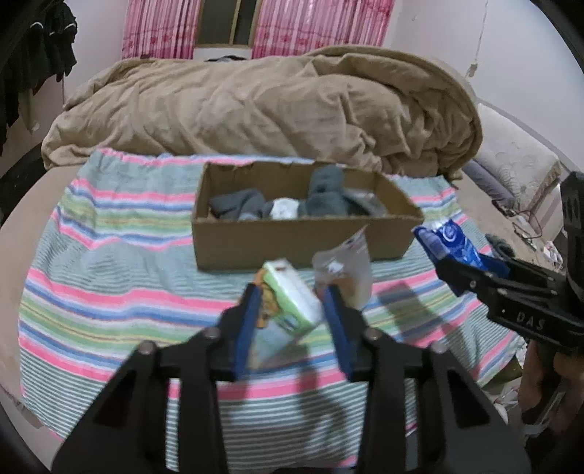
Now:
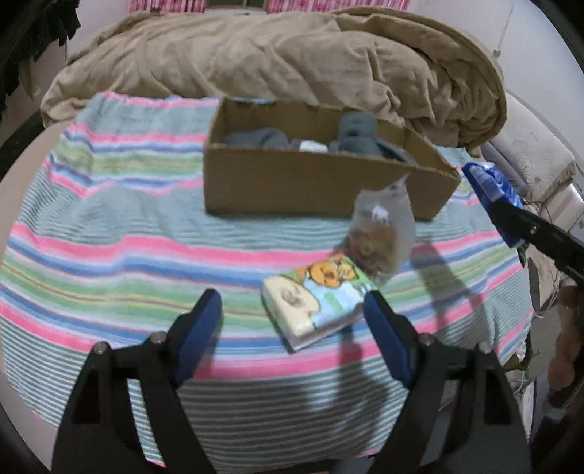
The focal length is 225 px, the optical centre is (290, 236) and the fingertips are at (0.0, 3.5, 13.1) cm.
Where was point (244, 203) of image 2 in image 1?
[227, 261]
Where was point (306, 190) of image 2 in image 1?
[277, 248]
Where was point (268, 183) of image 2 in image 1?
[245, 245]
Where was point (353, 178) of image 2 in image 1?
[316, 234]
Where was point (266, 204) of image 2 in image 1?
[246, 261]
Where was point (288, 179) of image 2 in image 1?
[261, 241]
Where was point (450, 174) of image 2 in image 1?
[413, 215]
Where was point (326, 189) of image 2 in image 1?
[295, 246]
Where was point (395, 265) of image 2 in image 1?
[357, 305]
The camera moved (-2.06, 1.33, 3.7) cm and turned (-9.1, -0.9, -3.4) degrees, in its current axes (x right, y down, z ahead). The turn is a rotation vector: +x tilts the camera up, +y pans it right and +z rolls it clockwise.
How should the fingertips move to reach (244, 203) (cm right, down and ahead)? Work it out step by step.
In image 1: (227, 261)
Lens distortion: too large to triangulate
Estimated depth ≈ 17.4 cm
Right of the camera ≈ -3.7 cm
Down from the camera ≈ -2.6 cm
Offset = (right, down, depth) − fingertips = (-3.7, -2.6, 17.4) − (0.0, 3.5, 13.1) = (-3.7, -6.1, 4.3) cm
Is that point where the fingertips would close? no
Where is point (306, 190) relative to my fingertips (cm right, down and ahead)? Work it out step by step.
In image 1: (277, 248)
Lens distortion: small
With the camera's turn undone = (277, 248) rotated by (9.1, 0.9, 3.4) degrees = (281, 211)
Disparity in x = 281 − 306 = -25 px
Pixels from centre = 281 − 290 = -9 px
Depth = (focal length × move right − pixels from centre × move ahead) ÷ disparity = (225 × (-2.06) − (-9) × 3.7) ÷ (-25) = (-463.5 − (-33.3)) ÷ (-25) = -430.2 ÷ (-25) = 17.2 cm
Right of the camera = (x − centre x) × depth ÷ focal length = (306 − 290) × 17.2 ÷ 225 = 1.2 cm
Down from the camera = (y − centre y) × depth ÷ focal length = (190 − 236) × 17.2 ÷ 225 = -3.5 cm
Offset = (right, down, depth) − fingertips = (1.2, -3.5, 17.2) − (0.0, 3.5, 13.1) = (1.2, -7.0, 4.1) cm
Is that point where the fingertips would close? no
